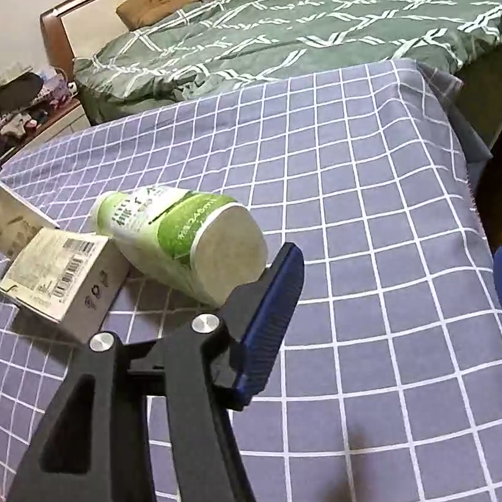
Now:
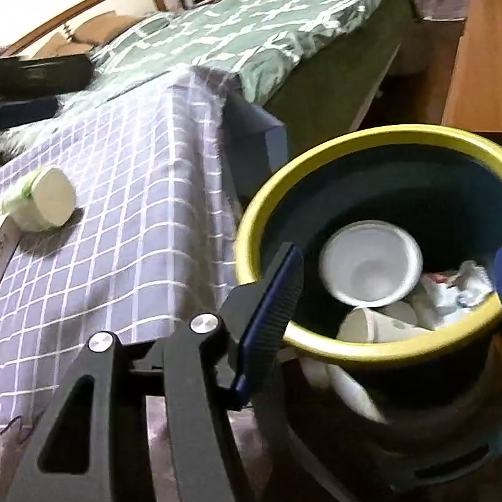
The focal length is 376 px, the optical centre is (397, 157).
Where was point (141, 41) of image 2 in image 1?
[257, 2]
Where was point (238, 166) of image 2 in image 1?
hidden
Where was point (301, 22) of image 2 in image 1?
[456, 21]
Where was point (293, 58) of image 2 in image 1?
[457, 61]
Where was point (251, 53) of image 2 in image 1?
[408, 44]
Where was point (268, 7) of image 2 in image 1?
out of view
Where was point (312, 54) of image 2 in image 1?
[472, 60]
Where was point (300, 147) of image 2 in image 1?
hidden
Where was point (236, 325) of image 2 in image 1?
on the gripper
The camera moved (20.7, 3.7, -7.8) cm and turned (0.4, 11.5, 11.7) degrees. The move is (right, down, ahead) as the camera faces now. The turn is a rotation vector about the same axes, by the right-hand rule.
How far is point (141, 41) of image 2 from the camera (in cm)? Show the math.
Same point in image 1: (257, 2)
Lens distortion: too large to triangulate
Depth by eye: about 182.7 cm
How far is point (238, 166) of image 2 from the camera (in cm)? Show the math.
Same point in image 1: hidden, so can't triangulate
Depth by eye: about 57.1 cm
